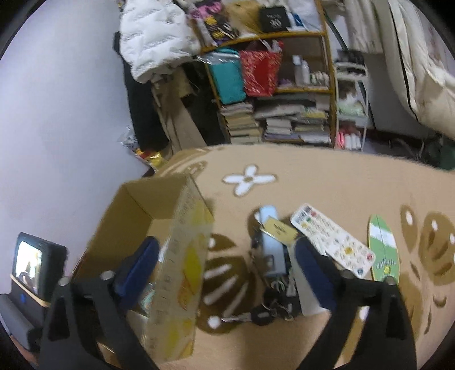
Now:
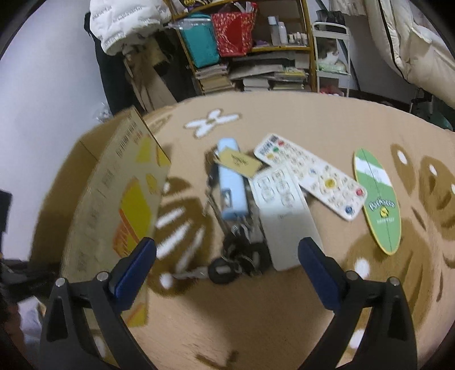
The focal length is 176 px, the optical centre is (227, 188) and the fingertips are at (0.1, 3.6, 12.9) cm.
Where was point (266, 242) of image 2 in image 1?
[298, 295]
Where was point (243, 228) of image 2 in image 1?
[281, 285]
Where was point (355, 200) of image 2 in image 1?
[365, 264]
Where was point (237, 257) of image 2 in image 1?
[275, 306]
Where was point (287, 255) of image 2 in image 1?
[313, 305]
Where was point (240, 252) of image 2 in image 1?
[278, 303]
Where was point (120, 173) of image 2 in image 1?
[182, 239]
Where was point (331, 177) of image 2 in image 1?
[350, 245]
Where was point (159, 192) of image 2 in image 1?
[206, 247]
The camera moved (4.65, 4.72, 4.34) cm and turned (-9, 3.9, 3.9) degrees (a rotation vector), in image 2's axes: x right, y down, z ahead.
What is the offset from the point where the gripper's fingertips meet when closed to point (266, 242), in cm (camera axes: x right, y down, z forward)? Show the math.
In image 1: (298, 295)
Lens distortion: too large to triangulate
Depth ~ 15.7 cm
Right of the camera ~ 3.6 cm
Down from the camera ~ 5.0 cm
Offset = (right, down, depth) - fingertips = (3.6, 5.0, 15.7) - (0.1, 3.6, 12.9) = (3.5, 1.4, 2.8) cm
Is that point where the fingertips would close? no
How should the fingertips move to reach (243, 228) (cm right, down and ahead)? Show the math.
In image 1: (281, 285)
Lens distortion: too large to triangulate
Depth ~ 16.7 cm
Right of the camera = (x - centre x) * depth / focal length = (243 - 227) * 16.7 / 176 = 1.5 cm
Down from the camera = (y - centre y) * depth / focal length = (228 - 188) * 16.7 / 176 = 3.8 cm
Offset = (right, down, depth) - fingertips = (1.5, 3.8, 16.7) - (0.1, 3.6, 12.9) = (1.4, 0.2, 3.8) cm
Is that point where the fingertips would close? no
